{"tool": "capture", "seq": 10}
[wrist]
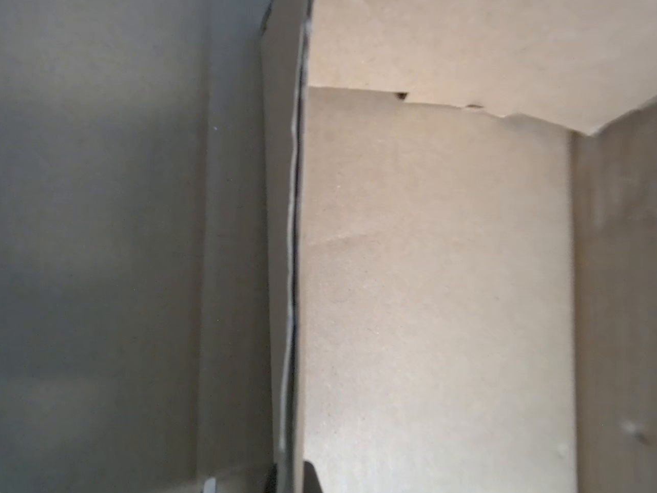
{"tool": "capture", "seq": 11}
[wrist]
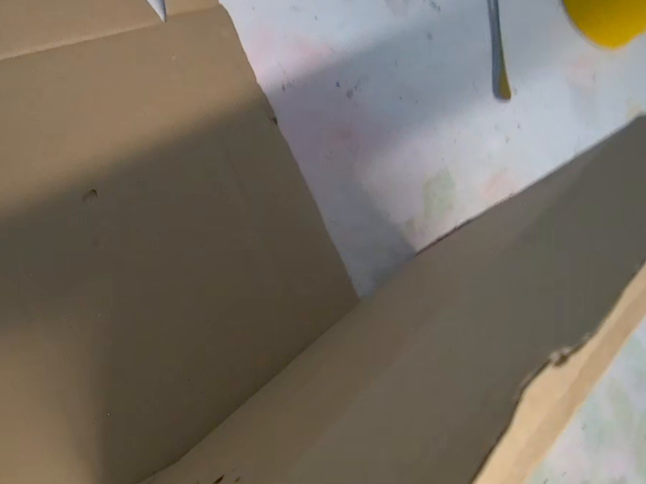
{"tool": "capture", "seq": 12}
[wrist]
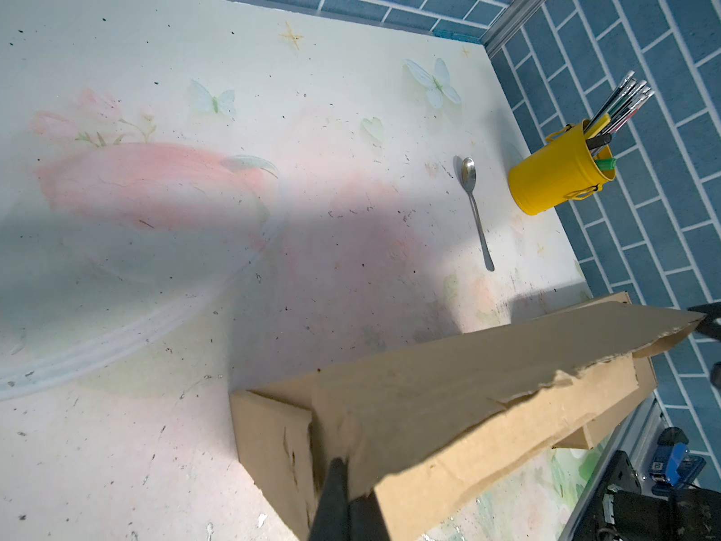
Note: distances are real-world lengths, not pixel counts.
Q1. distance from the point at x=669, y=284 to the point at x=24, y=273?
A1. Best guess: 890mm.

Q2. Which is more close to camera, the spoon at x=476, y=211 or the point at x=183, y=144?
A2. I'd say the point at x=183, y=144.

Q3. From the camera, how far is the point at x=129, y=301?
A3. Looks like 217mm.

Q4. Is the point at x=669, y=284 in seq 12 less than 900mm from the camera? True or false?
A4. true

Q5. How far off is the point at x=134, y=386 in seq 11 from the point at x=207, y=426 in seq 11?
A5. Roughly 52mm in a straight line.

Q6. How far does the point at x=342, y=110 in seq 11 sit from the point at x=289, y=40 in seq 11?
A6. My estimate is 66mm.

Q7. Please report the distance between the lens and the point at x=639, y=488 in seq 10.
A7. About 167mm from the camera.

